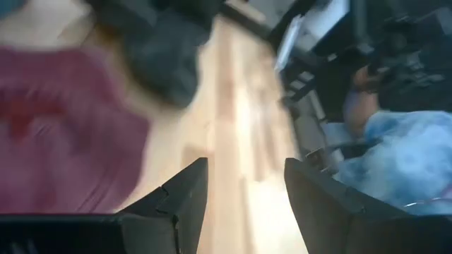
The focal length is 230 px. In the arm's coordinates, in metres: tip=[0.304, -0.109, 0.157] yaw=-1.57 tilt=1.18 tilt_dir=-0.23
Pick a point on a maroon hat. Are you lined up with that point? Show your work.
Maroon hat: at (63, 134)
Where the gripper would land if lowered straight down: below the image
Error right in the image ≈ -0.118 m
Error up in the image ≈ 0.094 m
Image right, in the arm's axes = (cos(yaw), sin(yaw)) = (cos(-1.57), sin(-1.57)) = (0.001, -1.000)
Image up, in the arm's axes = (-sin(yaw), cos(yaw)) = (1.000, 0.001)
Move = error right × image right + error up × image up = -0.118 × (0.001, -1.000) + 0.094 × (1.000, 0.001) = (0.094, 0.118) m
New position = tip + move = (0.304, -0.109) + (0.094, 0.118) = (0.398, 0.009) m
Distance to move = √(0.094² + 0.118²) = 0.151 m
Lined up (within 0.02 m)? 0.151 ≥ 0.02, so no
